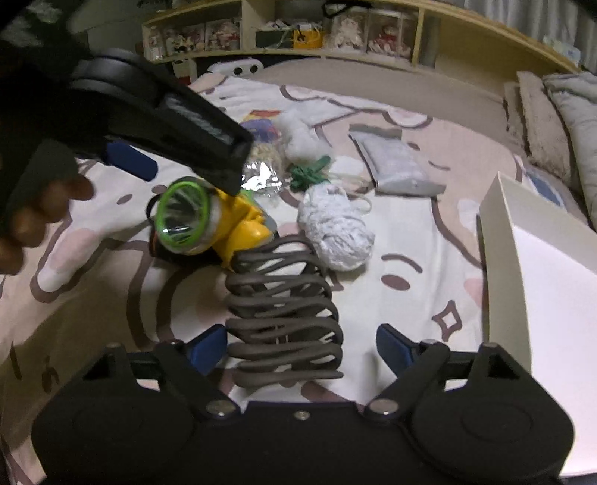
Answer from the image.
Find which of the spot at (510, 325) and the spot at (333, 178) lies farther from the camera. The spot at (333, 178)
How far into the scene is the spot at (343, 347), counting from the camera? 17.4cm
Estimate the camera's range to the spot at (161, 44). 104.2cm
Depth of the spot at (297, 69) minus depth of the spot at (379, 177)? 40.3cm
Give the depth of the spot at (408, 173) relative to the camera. 28.4cm
